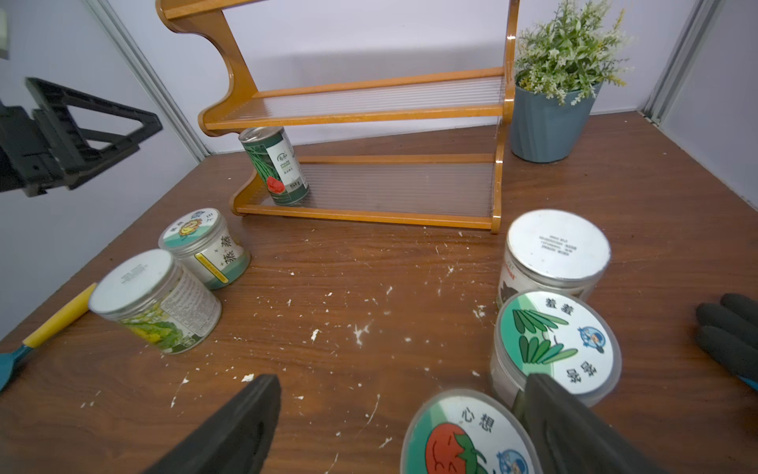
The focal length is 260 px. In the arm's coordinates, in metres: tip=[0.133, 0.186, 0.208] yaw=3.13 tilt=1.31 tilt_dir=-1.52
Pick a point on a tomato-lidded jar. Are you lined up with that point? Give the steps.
Tomato-lidded jar: at (463, 436)
Going straight down, the gripper lands at: (429, 462)
Offset right in the picture: about 0.024 m
Offset up in the picture: about 0.012 m
Picture right, in the arm's axes = (cos(yaw), sin(yaw)) = (cos(3.13), sin(3.13)) = (-1.000, 0.012)
Picture up, in the arm's axes = (-sin(yaw), cos(yaw)) = (-0.012, -1.000)
Move = offset right * picture right + offset up * picture up = 0.024 * (-1.000, 0.012) + 0.012 * (-0.012, -1.000) = (-0.024, -0.012) m
Target = tip + move = (0.133, 0.186) + (-0.024, -0.012) = (0.109, 0.174) m
Distance to move = sqrt((-0.024)^2 + (-0.012)^2) = 0.027 m
Lined up (within 0.02 m)? 0.027 >= 0.02, so no
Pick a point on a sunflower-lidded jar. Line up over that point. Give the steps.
Sunflower-lidded jar: at (205, 249)
Going straight down, the gripper lands at: (429, 462)
Offset right in the picture: about -0.291 m
Offset up in the picture: about 0.227 m
Picture right, in the arm's axes = (cos(yaw), sin(yaw)) = (cos(3.13), sin(3.13)) = (-1.000, 0.012)
Picture up, in the arm's axes = (-sin(yaw), cos(yaw)) = (-0.012, -1.000)
Move = offset right * picture right + offset up * picture up = -0.291 * (-1.000, 0.012) + 0.227 * (-0.012, -1.000) = (0.288, -0.230) m
Target = tip + move = (0.133, 0.186) + (0.288, -0.230) = (0.421, -0.044) m
Distance to move = sqrt(0.288^2 + (-0.230)^2) = 0.369 m
Already lined up (within 0.02 m)? 0.369 >= 0.02, so no
